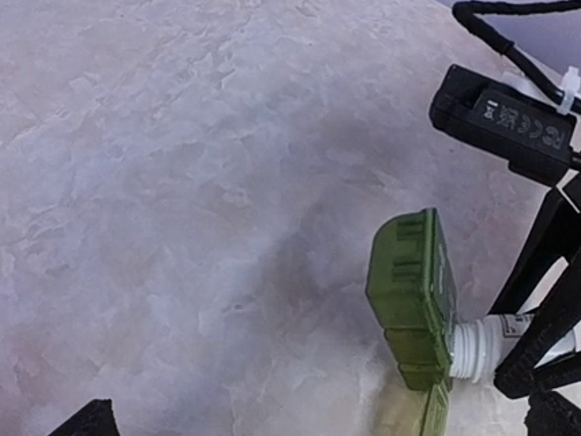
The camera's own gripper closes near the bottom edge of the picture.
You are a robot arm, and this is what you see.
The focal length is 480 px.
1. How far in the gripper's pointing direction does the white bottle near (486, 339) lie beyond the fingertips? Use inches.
3.2 inches
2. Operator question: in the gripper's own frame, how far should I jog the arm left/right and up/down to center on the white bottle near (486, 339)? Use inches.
2.8 inches right / 2.2 inches down
